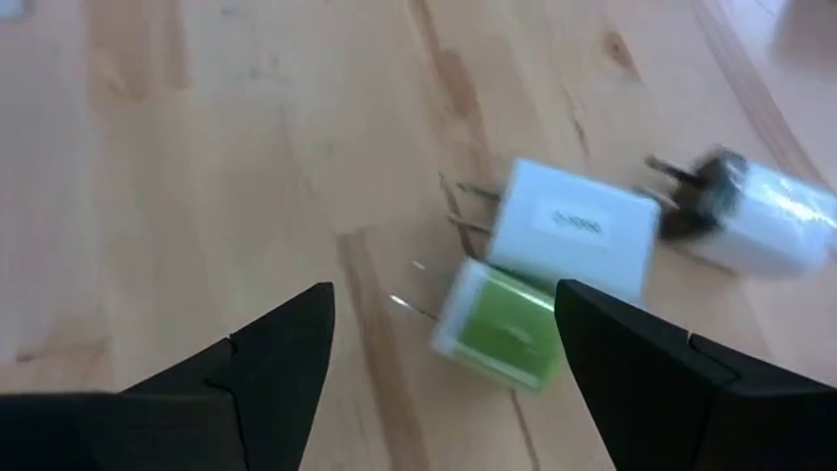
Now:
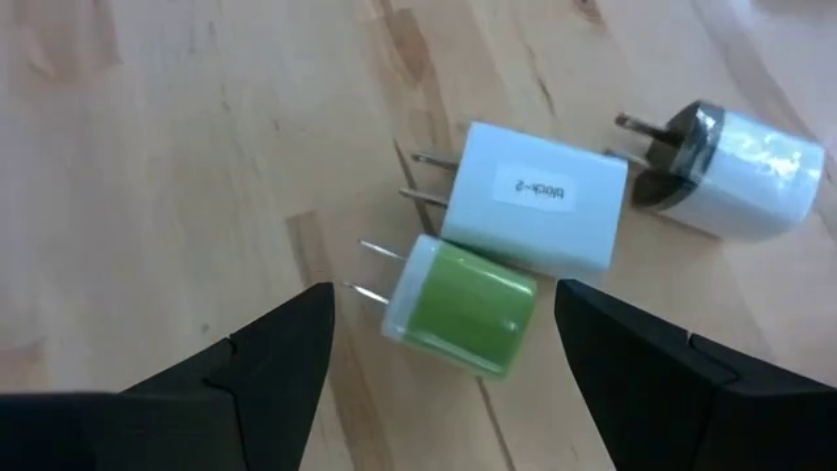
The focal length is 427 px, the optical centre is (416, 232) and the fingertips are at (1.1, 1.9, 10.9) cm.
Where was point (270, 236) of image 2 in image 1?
[320, 251]
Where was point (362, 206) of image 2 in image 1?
[407, 227]
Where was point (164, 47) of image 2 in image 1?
[230, 73]
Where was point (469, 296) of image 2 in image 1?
[512, 316]
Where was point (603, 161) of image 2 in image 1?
[635, 200]
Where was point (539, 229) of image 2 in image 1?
[576, 258]
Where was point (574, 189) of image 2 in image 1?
[608, 223]
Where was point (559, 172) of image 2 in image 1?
[594, 207]
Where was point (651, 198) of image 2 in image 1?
[677, 234]
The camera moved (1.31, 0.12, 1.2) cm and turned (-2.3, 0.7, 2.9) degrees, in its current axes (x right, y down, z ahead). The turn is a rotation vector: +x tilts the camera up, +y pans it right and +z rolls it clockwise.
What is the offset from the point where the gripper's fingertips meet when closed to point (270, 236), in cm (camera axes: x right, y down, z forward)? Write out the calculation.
Same point in image 1: (320, 251)
Lens distortion: small
Corrected for the turn = (320, 251) rotated by (2.3, -0.7, -2.9) degrees = (315, 239)
Disparity in x = 315 - 270 = 45 px
Pixels from centre = 315 - 416 = -101 px
Depth = (focal length * move right - pixels from centre * move ahead) / disparity = (427 * 1.31 - (-101) * 1.2) / 45 = (559.37 - (-121.2)) / 45 = 680.57 / 45 = 15.1 cm
Right of the camera = (x - centre x) * depth / focal length = (270 - 416) * 15.1 / 427 = -5.2 cm
Down from the camera = (y - centre y) * depth / focal length = (236 - 232) * 15.1 / 427 = 0.1 cm
From the fingertips = (right, down, depth) - fingertips = (-5.2, 0.1, 15.1) - (1.1, 1.9, 10.9) = (-6.3, -1.8, 4.2) cm
Between the fingers? no
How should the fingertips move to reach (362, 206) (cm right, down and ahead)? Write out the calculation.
Same point in image 1: (407, 227)
Lens distortion: small
Corrected for the turn = (407, 227) rotated by (2.3, -0.7, -2.9) degrees = (401, 210)
Disparity in x = 401 - 362 = 39 px
Pixels from centre = 401 - 416 = -15 px
Depth = (focal length * move right - pixels from centre * move ahead) / disparity = (427 * 1.31 - (-15) * 1.2) / 39 = (559.37 - (-18)) / 39 = 577.37 / 39 = 14.8 cm
Right of the camera = (x - centre x) * depth / focal length = (362 - 416) * 14.8 / 427 = -1.9 cm
Down from the camera = (y - centre y) * depth / focal length = (206 - 232) * 14.8 / 427 = -0.9 cm
From the fingertips = (right, down, depth) - fingertips = (-1.9, -0.9, 14.8) - (1.1, 1.9, 10.9) = (-3.0, -2.8, 3.9) cm
Between the fingers? no
